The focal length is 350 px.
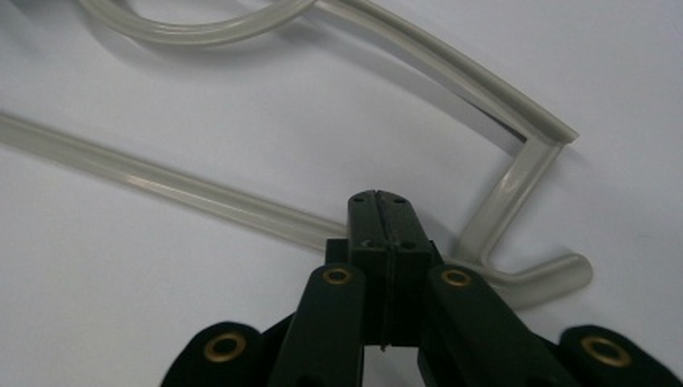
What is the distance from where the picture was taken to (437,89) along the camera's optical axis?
138mm

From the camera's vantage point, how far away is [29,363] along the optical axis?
0.360 feet

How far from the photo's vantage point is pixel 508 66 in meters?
0.140

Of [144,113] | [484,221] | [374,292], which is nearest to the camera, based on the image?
[374,292]

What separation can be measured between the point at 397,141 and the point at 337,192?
30 mm

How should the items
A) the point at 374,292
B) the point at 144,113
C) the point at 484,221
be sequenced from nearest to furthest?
the point at 374,292
the point at 484,221
the point at 144,113

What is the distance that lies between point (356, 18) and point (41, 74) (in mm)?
140

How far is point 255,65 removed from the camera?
147 millimetres

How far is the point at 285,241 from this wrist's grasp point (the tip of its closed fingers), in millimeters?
30

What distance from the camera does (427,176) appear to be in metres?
0.125

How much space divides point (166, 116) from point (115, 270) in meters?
0.061

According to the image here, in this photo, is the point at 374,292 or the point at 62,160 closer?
the point at 374,292

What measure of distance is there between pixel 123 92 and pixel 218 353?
13.4 cm

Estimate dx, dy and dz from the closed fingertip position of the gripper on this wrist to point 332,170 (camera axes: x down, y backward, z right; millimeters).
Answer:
(-15, -16, -12)

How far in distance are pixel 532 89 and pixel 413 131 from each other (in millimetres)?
51

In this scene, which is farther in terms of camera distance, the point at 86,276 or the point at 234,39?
the point at 234,39

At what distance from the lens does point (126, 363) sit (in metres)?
0.108

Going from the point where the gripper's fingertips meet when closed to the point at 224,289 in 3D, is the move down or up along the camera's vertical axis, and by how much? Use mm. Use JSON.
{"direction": "down", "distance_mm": 25}

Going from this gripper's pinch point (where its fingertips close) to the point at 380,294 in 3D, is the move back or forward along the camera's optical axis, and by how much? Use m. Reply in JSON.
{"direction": "back", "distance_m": 0.037}

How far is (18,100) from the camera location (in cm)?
14.8

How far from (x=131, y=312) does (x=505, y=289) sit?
114 millimetres

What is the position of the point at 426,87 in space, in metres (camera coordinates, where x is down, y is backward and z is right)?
(-0.042, -0.138, 0.034)

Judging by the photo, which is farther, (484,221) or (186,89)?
(186,89)

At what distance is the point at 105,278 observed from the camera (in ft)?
0.388

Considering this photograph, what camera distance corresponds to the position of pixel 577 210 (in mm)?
117

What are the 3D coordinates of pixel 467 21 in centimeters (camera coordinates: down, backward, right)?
(-7.4, -15.0, 5.5)

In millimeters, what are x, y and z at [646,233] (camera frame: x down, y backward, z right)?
(13, -113, 99)
